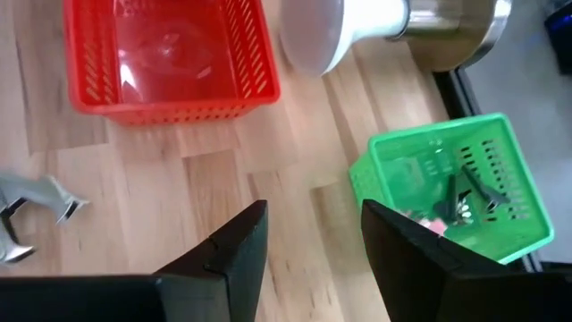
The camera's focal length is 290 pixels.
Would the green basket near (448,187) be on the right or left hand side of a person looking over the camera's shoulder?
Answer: right
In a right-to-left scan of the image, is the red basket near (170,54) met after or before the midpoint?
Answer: after
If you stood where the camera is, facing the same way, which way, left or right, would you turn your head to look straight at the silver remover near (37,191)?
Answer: left
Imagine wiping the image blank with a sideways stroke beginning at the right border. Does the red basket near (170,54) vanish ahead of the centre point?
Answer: no
